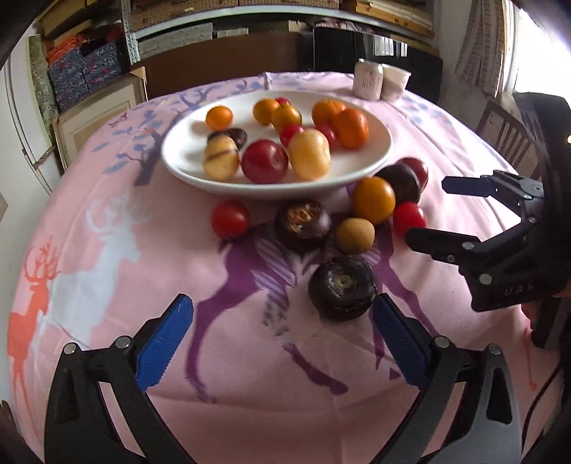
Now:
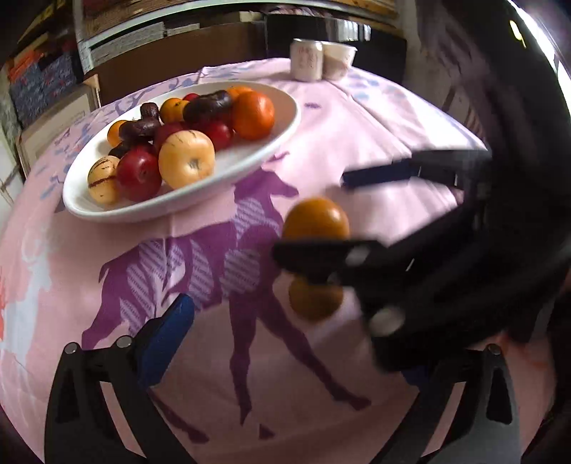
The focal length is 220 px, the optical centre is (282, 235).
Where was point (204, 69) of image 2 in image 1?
[267, 74]
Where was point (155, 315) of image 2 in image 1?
[297, 282]
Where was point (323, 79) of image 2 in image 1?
[381, 99]
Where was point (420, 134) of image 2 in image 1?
[465, 158]
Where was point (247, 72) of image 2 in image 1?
[311, 84]
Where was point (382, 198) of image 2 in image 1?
[447, 207]
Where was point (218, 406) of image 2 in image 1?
[358, 356]
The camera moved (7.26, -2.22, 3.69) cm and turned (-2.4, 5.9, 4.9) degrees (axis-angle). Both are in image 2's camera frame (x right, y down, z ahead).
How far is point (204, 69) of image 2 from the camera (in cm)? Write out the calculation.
Match in image 1: (267, 74)
Lens distortion: too large to triangulate
Depth by eye ≈ 41.0 cm
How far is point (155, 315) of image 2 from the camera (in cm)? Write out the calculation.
Match in image 1: (297, 282)
Lens distortion: too large to triangulate
Depth by eye ≈ 10.9 cm
